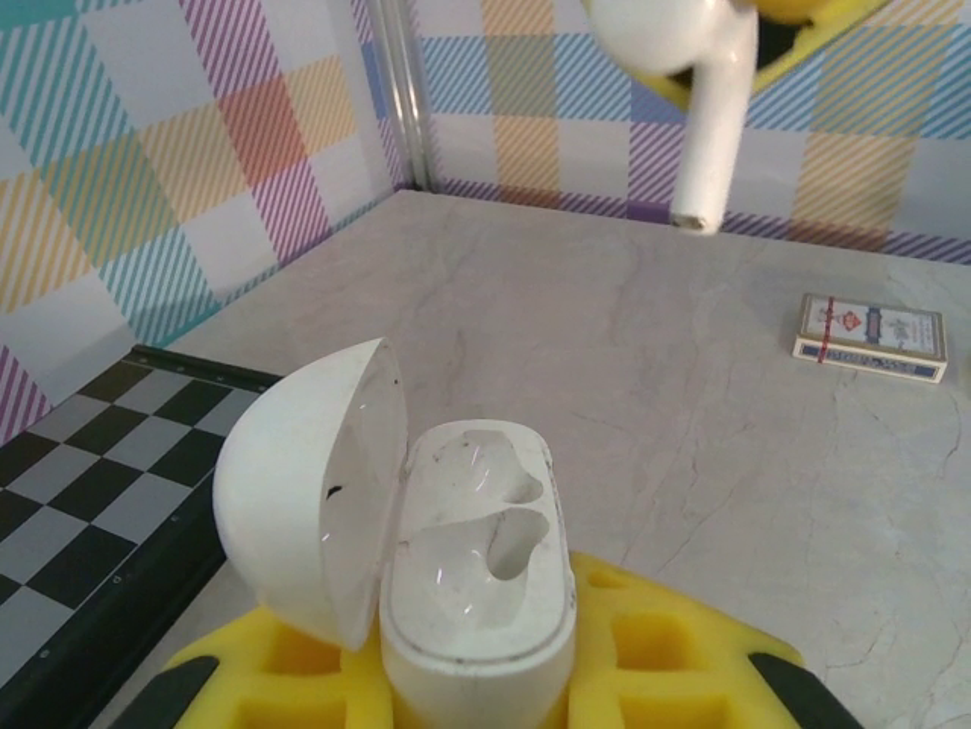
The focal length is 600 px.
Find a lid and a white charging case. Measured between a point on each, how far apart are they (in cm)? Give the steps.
Lid: pixel (305, 489), depth ≈ 5.7 cm
White charging case: pixel (342, 524), depth ≈ 6.2 cm
Difference across the image ≈ 0.5 cm
Depth difference = 6.2 − 5.7 = 0.5 cm
Distance = √(difference across the image² + depth difference²) = √(0.5² + 0.5²) = 0.7 cm
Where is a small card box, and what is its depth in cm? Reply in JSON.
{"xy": [891, 340], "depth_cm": 39.9}
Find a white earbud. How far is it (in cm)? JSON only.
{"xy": [653, 37], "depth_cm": 6.1}
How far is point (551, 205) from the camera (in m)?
0.760
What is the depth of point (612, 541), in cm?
32.6
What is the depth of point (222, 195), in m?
0.594
